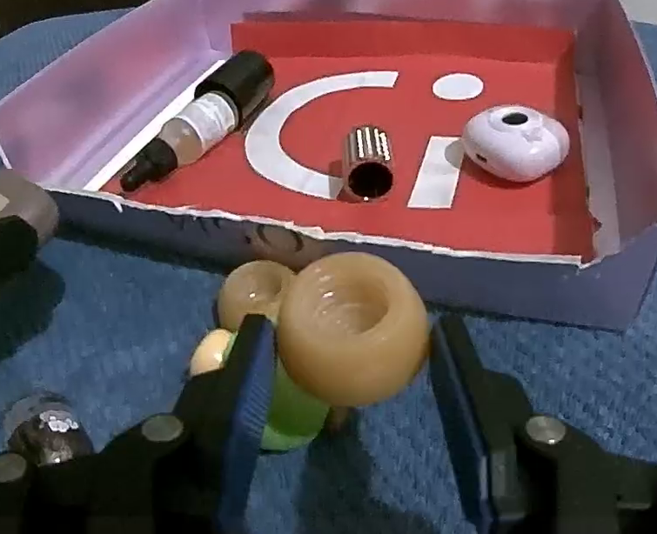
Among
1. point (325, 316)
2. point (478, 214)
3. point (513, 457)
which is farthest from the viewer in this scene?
point (478, 214)

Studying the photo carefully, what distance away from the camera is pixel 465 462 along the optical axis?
0.271ft

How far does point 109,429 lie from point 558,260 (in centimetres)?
16.8

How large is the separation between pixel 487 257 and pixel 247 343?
95 mm

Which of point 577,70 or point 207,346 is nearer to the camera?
point 207,346

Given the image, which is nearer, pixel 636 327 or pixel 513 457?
pixel 513 457

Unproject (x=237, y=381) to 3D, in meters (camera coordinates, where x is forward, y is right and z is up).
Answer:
(0.093, -0.016, -0.021)

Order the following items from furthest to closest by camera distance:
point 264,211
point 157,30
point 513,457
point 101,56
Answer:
point 157,30 > point 101,56 > point 264,211 > point 513,457

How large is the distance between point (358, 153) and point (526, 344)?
115 millimetres

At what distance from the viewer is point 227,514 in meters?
0.072

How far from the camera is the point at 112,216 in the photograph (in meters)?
0.225

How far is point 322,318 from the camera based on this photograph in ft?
0.382

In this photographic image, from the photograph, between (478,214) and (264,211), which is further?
(264,211)

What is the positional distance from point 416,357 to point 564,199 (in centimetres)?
15.7

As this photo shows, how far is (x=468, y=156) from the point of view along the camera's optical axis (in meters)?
0.267

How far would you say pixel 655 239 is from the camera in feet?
0.481

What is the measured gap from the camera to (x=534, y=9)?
0.983 feet

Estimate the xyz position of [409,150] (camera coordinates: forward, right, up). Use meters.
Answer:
(0.281, 0.044, 0.062)

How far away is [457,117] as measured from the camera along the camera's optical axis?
0.297 m

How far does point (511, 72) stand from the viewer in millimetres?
319

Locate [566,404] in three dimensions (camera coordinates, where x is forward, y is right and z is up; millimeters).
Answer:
(167, 81, -50)

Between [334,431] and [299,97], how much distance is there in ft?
0.764

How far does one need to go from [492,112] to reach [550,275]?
118 mm
